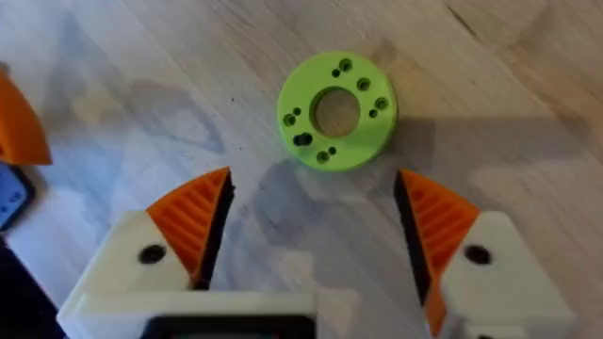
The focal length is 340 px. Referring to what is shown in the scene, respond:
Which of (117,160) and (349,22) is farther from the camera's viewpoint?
(117,160)

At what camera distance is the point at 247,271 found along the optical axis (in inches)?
11.82

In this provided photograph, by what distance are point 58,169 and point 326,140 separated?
0.872 feet

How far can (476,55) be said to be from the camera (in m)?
0.247

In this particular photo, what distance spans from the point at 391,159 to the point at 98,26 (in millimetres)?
285

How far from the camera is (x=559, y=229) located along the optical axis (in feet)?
0.809

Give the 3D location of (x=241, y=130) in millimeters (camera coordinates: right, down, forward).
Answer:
(-54, -29, 289)

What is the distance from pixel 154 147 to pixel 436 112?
0.239 m

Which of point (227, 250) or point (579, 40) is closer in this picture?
point (579, 40)

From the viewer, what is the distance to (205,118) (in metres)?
0.295

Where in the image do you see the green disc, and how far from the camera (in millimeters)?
(336, 111), 269 millimeters

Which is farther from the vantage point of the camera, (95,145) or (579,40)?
(95,145)

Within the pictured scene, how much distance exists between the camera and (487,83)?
247 millimetres

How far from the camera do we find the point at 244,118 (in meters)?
0.288

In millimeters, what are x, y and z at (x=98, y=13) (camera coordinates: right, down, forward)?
(-187, -137, 311)

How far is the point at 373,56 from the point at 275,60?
0.078 metres

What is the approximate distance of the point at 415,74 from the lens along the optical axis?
10.11 inches

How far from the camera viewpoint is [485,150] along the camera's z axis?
0.824 feet
